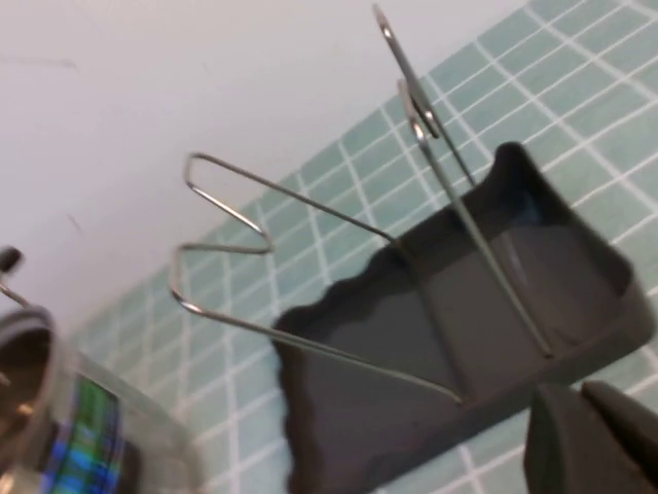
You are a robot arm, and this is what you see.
Q1. what depth is the surface at (90, 154) at
Give it in cm. Number only.
A1. 57.7

Q2. Quick one: depth of the rack near (442, 340), in cm? Number only.
A2. 36.8

Q3. If I'm looking through this camera, how far away is the surface at (211, 251), in cm? Number only.
A3. 60.1

Q4. Depth estimate for the surface at (652, 429), please. Give it in cm. Number only.
A4. 9.6

